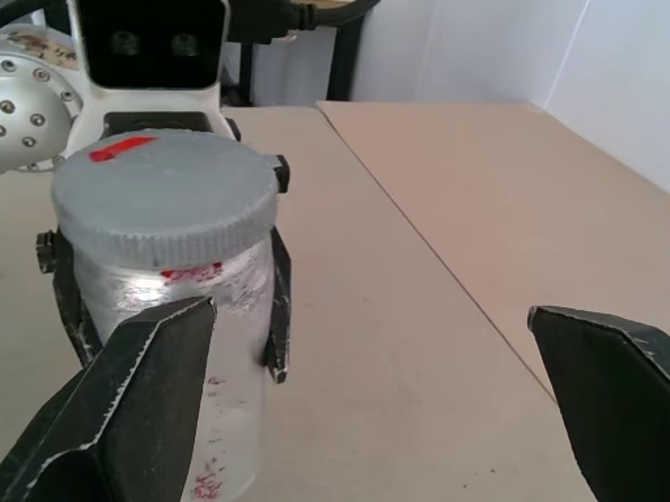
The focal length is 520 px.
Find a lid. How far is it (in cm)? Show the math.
Position in the image: (148, 199)
Opposite edges: (54, 200), (275, 200)
Size in pixels = 275 − 54 = 221 px
True size ≈ 4.9 cm
Distance = focal length × true size / size in pixels = 520 × 4.9 / 221 = 11.5 cm
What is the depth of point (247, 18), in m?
0.169
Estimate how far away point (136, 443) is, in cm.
6.5
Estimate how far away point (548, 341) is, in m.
0.097
